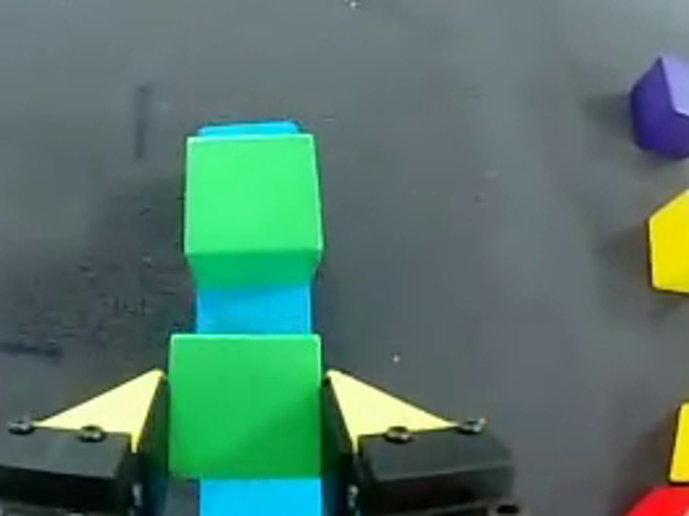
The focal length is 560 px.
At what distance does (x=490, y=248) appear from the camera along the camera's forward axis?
0.19 m

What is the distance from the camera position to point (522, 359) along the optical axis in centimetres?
18.4

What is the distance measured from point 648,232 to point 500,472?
175 millimetres

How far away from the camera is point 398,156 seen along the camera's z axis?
0.20 metres

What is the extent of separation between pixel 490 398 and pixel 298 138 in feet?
0.36

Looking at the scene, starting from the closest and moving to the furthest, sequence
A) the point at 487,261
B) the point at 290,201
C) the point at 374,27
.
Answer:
the point at 290,201 < the point at 487,261 < the point at 374,27

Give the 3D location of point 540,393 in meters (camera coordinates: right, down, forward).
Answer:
(0.069, 0.048, 0.181)

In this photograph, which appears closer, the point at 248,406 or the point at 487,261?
the point at 248,406

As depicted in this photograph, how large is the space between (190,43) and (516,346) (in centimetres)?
16.9

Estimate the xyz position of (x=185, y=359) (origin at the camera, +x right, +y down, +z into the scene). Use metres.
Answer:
(-0.032, 0.021, 0.110)

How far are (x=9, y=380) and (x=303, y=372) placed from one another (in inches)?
4.24

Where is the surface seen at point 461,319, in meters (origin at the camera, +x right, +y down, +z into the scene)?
(0.040, 0.021, 0.184)

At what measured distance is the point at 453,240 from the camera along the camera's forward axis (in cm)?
19.3

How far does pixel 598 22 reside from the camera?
24.3 cm

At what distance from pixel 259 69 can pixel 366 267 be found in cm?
8.7

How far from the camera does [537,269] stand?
195 millimetres

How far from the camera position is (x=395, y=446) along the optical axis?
81 millimetres

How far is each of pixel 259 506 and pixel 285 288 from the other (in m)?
0.06

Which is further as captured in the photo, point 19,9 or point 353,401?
point 19,9

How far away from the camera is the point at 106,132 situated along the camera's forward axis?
0.18m

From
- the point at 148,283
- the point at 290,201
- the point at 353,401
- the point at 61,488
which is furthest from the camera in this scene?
the point at 148,283

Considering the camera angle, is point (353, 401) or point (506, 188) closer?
point (353, 401)

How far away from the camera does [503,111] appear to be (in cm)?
21.4
